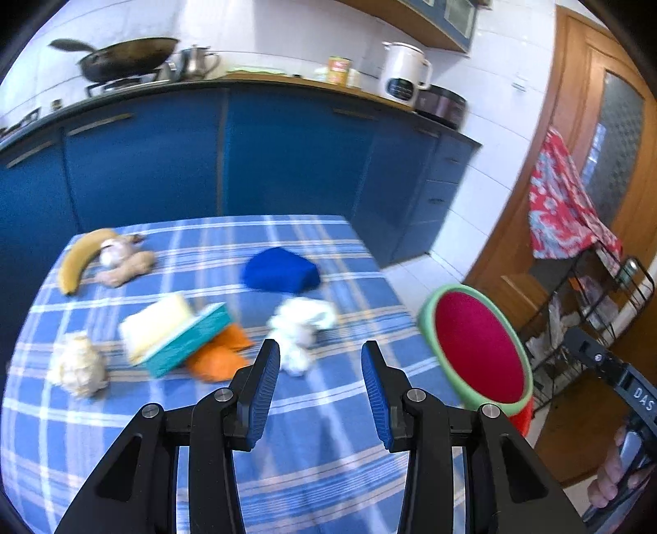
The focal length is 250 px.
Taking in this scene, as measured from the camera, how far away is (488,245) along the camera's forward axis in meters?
1.163

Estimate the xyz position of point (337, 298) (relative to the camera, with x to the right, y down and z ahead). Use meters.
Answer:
(0.019, 0.022, 0.315)

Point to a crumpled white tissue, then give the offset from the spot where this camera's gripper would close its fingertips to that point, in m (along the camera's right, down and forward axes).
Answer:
(302, 329), offset (-0.018, 0.009, 0.098)

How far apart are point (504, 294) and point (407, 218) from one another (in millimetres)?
725

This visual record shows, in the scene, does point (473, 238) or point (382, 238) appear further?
point (473, 238)

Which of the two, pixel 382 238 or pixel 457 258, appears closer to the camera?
pixel 382 238

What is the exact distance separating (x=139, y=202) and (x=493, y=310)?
2.608 ft

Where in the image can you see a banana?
(80,257)

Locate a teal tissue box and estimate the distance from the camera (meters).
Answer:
[177, 333], 0.177 meters

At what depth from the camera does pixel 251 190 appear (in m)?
0.617

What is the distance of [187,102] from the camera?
0.377 metres

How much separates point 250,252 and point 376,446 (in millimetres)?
292

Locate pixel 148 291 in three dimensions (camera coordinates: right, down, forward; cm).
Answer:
(-21.7, 1.4, 26.1)

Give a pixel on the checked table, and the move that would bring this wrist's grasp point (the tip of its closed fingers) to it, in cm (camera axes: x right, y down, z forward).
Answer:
(320, 415), offset (-0.1, 8.4, 7.2)

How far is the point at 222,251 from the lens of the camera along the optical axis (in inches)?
13.45

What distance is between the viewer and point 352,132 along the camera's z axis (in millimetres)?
657

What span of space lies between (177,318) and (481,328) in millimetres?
514

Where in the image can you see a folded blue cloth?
(281, 271)

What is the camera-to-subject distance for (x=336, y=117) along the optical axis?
1.954ft

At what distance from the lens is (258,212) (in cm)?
67.7

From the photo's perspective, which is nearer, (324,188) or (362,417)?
(362,417)

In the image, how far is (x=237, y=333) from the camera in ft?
0.786
